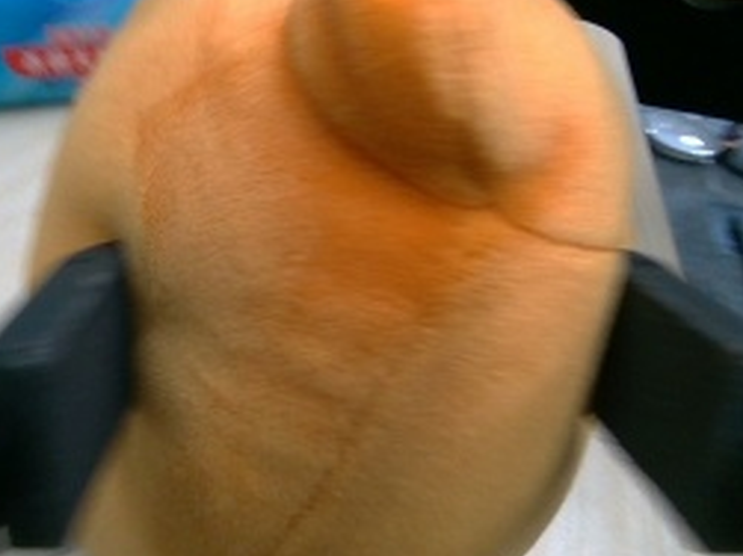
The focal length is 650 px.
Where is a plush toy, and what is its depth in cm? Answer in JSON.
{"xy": [335, 312], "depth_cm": 7.4}
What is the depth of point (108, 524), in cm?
9.3
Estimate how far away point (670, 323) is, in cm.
7.4
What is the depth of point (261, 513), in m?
0.078
